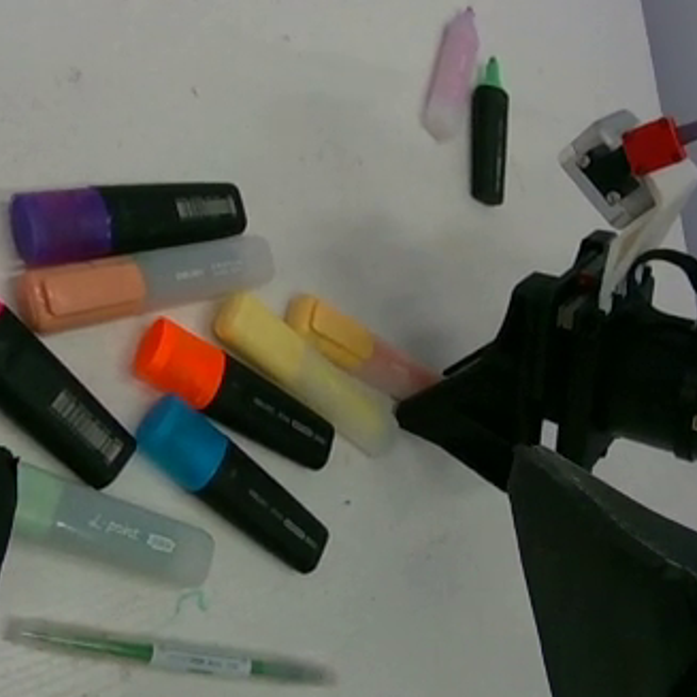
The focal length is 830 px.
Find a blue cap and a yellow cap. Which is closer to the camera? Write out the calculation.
Blue cap: pixel (182, 442), depth ≈ 32.2 cm
Yellow cap: pixel (346, 342), depth ≈ 39.1 cm
Compare the depths: 32.2 < 39.1
Closer to the camera: blue cap
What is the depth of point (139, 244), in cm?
32.6
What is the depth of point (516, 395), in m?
0.361
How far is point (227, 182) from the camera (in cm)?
37.8
